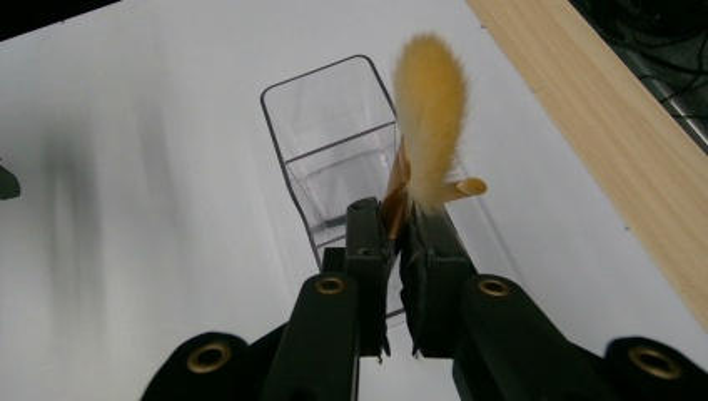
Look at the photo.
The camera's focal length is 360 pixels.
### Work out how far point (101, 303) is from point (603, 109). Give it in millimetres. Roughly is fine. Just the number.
429

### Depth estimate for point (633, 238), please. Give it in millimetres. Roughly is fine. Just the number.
243

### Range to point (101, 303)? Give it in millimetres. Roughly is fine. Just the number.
265

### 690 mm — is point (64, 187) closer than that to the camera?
Yes

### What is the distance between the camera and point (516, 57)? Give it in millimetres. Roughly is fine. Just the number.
333

